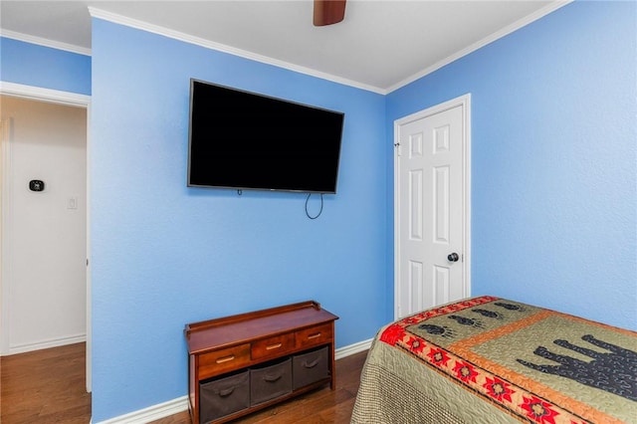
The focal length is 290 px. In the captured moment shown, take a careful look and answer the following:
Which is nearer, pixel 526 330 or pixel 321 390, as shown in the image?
pixel 526 330

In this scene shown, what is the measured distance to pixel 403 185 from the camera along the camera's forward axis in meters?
2.69

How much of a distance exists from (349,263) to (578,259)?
161cm

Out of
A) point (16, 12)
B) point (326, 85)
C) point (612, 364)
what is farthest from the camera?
point (326, 85)

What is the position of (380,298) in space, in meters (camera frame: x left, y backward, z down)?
(-0.63, -2.89, 0.87)

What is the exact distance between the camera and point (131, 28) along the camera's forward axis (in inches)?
71.6

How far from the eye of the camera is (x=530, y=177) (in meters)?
1.80

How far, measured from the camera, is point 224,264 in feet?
6.93

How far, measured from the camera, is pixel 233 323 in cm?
207

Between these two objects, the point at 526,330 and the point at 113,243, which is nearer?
the point at 526,330

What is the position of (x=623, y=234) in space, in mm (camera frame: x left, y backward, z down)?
(-1527, -1429, 112)

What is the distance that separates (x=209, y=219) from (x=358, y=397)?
1461 mm

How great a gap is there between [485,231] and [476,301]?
539 millimetres

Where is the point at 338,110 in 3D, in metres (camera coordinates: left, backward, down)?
(-0.19, -2.62, -0.93)

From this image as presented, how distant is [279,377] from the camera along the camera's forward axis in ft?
6.34

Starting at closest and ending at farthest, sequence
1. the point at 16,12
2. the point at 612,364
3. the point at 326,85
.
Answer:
the point at 612,364, the point at 16,12, the point at 326,85

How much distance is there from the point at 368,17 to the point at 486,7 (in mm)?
698

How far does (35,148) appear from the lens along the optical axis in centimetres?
280

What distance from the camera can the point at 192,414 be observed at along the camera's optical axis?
181 centimetres

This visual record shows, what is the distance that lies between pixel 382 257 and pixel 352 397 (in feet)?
4.18

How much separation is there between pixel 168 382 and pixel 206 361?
0.48 metres

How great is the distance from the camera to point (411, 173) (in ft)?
8.55

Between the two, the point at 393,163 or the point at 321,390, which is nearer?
the point at 321,390
